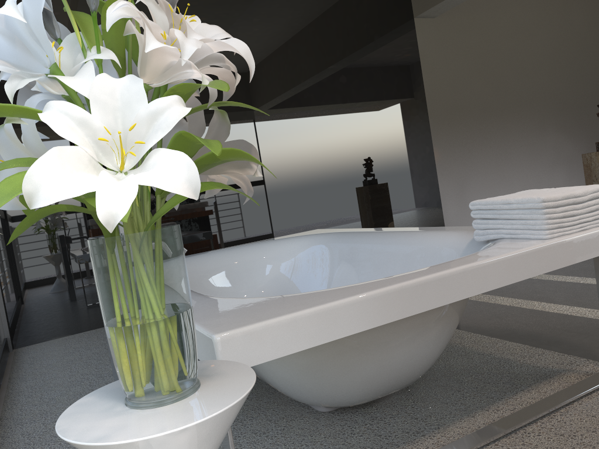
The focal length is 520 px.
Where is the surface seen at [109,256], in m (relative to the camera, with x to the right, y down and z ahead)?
(-0.27, 0.05, 0.75)

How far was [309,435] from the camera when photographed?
163 cm

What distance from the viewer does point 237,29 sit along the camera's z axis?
4.40 meters

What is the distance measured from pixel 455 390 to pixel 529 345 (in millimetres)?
503

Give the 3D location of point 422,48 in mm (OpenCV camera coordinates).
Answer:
(1251, -1742, 5297)

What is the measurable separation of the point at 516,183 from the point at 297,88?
2.86m

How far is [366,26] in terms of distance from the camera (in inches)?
197

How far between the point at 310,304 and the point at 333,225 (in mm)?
3614

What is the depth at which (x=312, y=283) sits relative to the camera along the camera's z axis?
2866 millimetres

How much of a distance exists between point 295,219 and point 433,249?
8.40ft

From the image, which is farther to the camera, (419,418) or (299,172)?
(299,172)

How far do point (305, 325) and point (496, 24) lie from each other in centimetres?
568

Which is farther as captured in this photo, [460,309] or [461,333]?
[461,333]

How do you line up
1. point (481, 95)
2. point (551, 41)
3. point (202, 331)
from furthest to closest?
point (551, 41) → point (481, 95) → point (202, 331)

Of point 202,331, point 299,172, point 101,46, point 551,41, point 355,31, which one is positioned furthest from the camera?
point 551,41

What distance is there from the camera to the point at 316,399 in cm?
167

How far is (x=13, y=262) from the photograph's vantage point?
11.9 ft

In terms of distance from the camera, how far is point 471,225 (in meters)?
5.53

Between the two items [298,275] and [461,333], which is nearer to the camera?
[461,333]

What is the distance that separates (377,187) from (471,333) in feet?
9.09

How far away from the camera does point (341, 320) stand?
1166mm

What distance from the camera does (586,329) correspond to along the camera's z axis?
2.17 meters

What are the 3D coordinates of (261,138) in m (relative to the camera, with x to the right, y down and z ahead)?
(-0.33, -0.69, 4.48)
